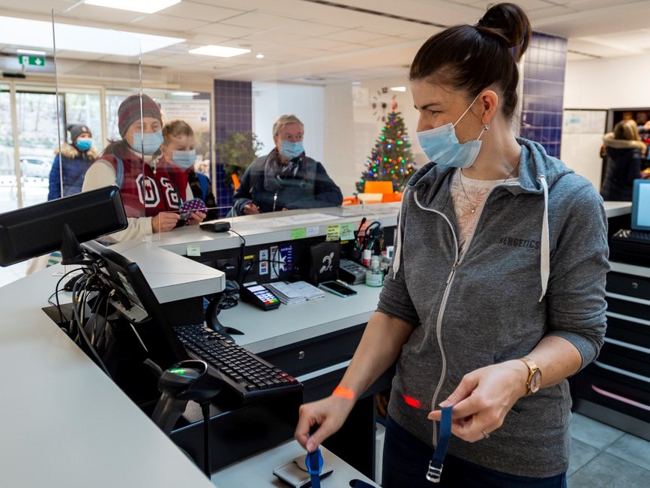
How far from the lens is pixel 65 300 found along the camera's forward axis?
1.58 metres

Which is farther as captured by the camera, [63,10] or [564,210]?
[63,10]

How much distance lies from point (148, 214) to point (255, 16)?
3906mm

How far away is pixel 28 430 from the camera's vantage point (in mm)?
837

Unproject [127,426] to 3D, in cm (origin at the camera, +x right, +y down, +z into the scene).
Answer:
(-30, 27, 84)

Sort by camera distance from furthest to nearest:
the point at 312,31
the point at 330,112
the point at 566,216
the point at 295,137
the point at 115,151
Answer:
the point at 312,31
the point at 330,112
the point at 295,137
the point at 115,151
the point at 566,216

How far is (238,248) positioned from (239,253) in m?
0.02

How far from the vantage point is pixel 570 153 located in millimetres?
8093

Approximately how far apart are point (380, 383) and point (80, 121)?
632 cm

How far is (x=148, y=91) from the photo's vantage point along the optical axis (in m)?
2.45

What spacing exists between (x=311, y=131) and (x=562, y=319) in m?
2.80

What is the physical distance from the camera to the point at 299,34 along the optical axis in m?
6.59

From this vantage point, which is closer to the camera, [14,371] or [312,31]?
[14,371]

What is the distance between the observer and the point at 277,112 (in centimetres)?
341

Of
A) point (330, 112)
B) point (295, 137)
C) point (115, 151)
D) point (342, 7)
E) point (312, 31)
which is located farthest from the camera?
point (312, 31)

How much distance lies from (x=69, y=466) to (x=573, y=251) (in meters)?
0.87

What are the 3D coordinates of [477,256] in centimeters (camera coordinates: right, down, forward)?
(30, 2, 107)

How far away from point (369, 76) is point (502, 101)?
306 inches

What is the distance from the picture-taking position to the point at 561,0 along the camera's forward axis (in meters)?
4.90

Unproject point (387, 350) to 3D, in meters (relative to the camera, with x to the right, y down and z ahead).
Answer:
(0.14, 0.23, 1.21)

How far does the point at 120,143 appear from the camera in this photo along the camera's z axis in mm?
2482

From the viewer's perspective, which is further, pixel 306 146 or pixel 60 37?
pixel 60 37

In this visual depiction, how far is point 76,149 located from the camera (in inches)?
183
